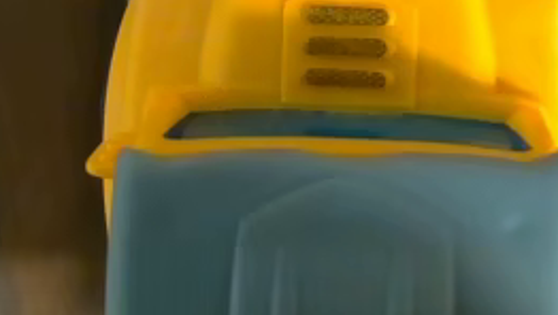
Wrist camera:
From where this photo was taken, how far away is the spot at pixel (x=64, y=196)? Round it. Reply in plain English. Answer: Seen from the camera, the spot at pixel (x=64, y=196) lies at a depth of 0.12 meters.
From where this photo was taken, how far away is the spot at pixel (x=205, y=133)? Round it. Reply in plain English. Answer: Seen from the camera, the spot at pixel (x=205, y=133) lies at a depth of 0.07 meters.
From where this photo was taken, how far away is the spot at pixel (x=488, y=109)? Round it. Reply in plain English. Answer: Seen from the camera, the spot at pixel (x=488, y=109) lies at a depth of 0.07 meters.
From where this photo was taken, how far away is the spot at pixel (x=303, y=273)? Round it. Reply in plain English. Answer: Seen from the camera, the spot at pixel (x=303, y=273) lies at a depth of 0.06 meters.
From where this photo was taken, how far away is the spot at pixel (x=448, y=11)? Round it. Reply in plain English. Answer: Seen from the camera, the spot at pixel (x=448, y=11) lies at a depth of 0.07 meters.
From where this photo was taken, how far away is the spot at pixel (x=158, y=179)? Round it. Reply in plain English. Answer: Seen from the camera, the spot at pixel (x=158, y=179) lies at a depth of 0.06 meters.
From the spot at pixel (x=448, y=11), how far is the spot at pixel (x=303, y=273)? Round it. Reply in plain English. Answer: The direct distance between the spot at pixel (x=448, y=11) and the spot at pixel (x=303, y=273) works out to 0.03 meters.
